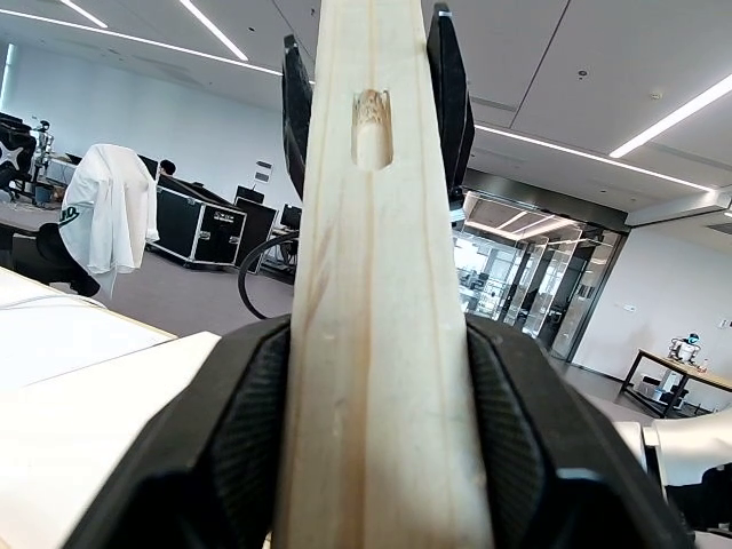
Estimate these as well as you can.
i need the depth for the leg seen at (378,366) 7.3 centimetres
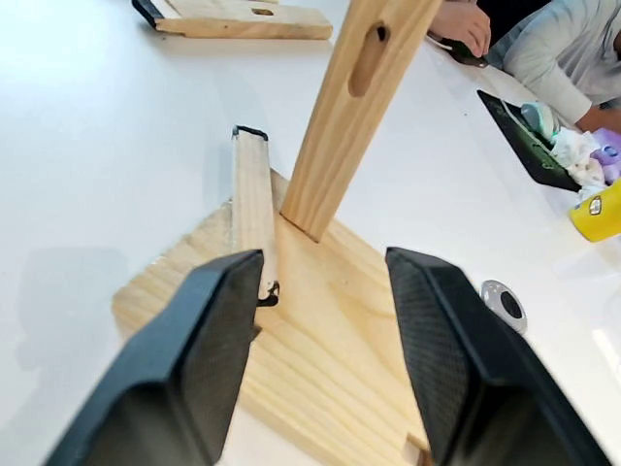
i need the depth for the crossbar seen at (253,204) 18.7 centimetres
